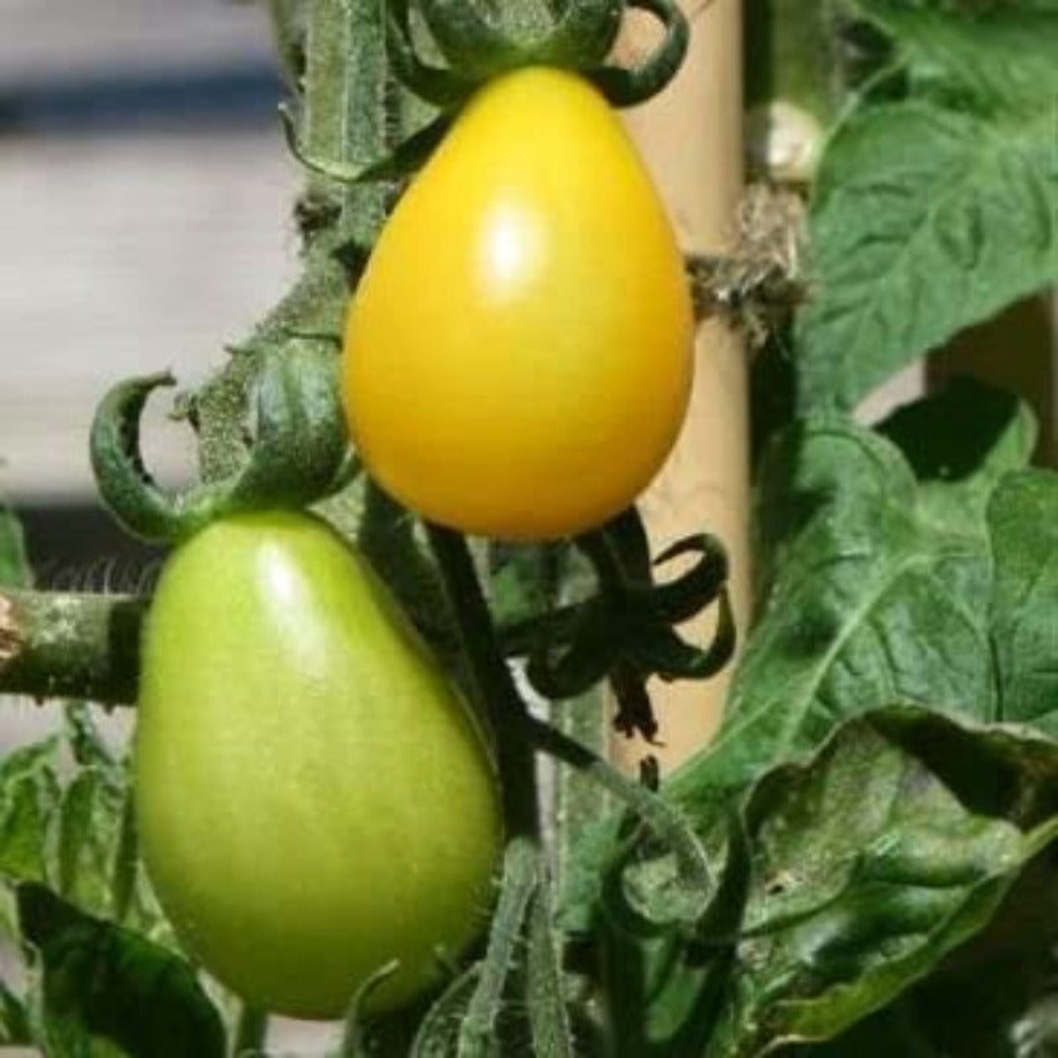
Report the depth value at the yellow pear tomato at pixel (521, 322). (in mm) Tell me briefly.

The yellow pear tomato at pixel (521, 322) lies at roughly 474 mm from the camera.

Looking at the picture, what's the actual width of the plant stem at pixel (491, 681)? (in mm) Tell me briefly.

The estimated width of the plant stem at pixel (491, 681) is 3 mm.

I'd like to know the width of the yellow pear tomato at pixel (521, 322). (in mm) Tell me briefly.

Width-wise, the yellow pear tomato at pixel (521, 322) comes in at 28 mm.

